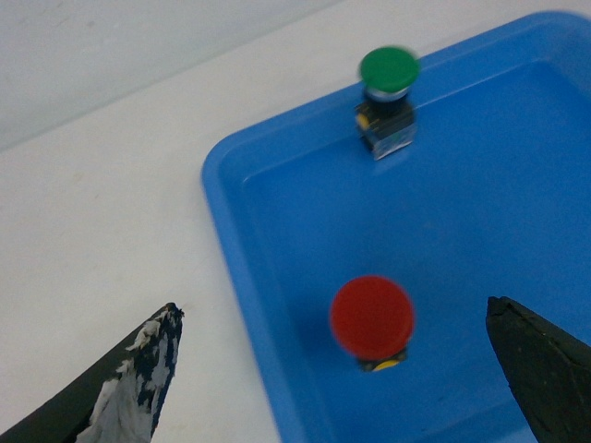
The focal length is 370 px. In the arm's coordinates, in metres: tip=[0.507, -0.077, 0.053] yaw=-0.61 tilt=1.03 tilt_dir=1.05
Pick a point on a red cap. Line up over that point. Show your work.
Red cap: at (372, 314)
Going straight down, the gripper lands at: (354, 354)
Error right in the image ≈ 0.009 m
Error up in the image ≈ 0.016 m
Image right, in the arm's axes = (cos(yaw), sin(yaw)) = (cos(-0.61), sin(-0.61)) = (0.820, -0.573)
Image up, in the arm's axes = (-sin(yaw), cos(yaw)) = (0.573, 0.820)
Move = error right × image right + error up × image up = 0.009 × (0.820, -0.573) + 0.016 × (0.573, 0.820) = (0.017, 0.008) m
Goal = tip + move = (0.507, -0.077) + (0.017, 0.008) = (0.524, -0.069) m
Distance to move = √(0.017² + 0.008²) = 0.019 m
Lined up before the move (within 0.02 m)? 0.019 < 0.02, so yes
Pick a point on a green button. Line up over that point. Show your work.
Green button: at (389, 69)
Going straight down, the gripper lands at: (354, 354)
Error right in the image ≈ 0.035 m
Error up in the image ≈ 0.166 m
Image right, in the arm's axes = (cos(yaw), sin(yaw)) = (cos(-0.61), sin(-0.61)) = (0.820, -0.573)
Image up, in the arm's axes = (-sin(yaw), cos(yaw)) = (0.573, 0.820)
Move = error right × image right + error up × image up = 0.035 × (0.820, -0.573) + 0.166 × (0.573, 0.820) = (0.124, 0.116) m
Goal = tip + move = (0.507, -0.077) + (0.124, 0.116) = (0.631, 0.039) m
Distance to move = √(0.124² + 0.116²) = 0.170 m
Lined up before the move (within 0.02 m)? 0.170 ≥ 0.02, so no
